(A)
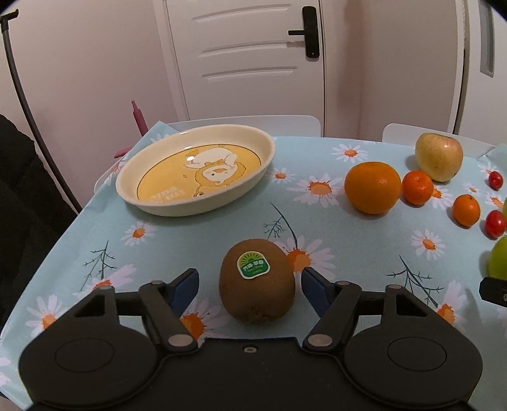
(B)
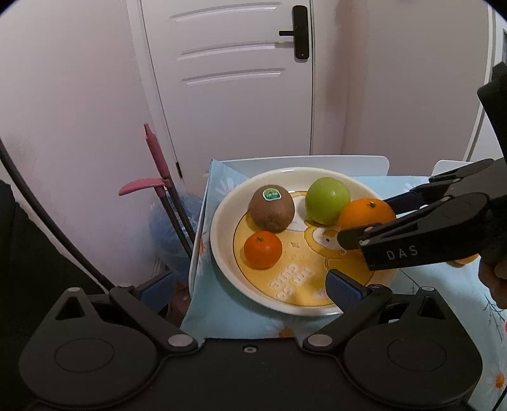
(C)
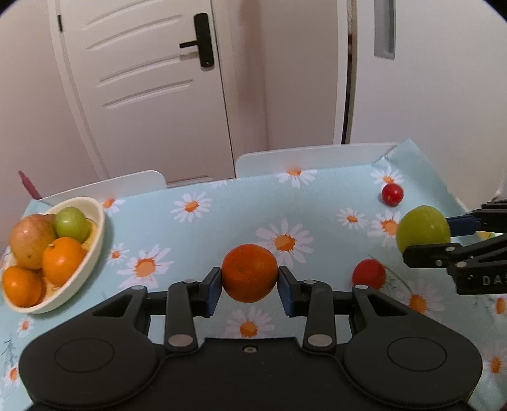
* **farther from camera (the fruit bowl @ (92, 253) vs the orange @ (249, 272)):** fruit bowl
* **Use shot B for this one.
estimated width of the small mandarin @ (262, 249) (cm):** 3.7
